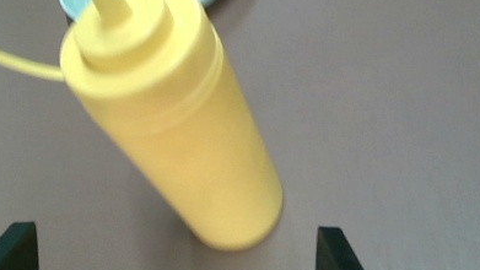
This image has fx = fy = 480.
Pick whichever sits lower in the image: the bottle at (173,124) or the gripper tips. In the image, the gripper tips appear lower than the bottle at (173,124).
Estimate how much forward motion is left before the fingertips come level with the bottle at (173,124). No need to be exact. Looks like 1 inch.
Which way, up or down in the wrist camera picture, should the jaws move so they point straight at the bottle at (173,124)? It has to go up to point at the bottle at (173,124).
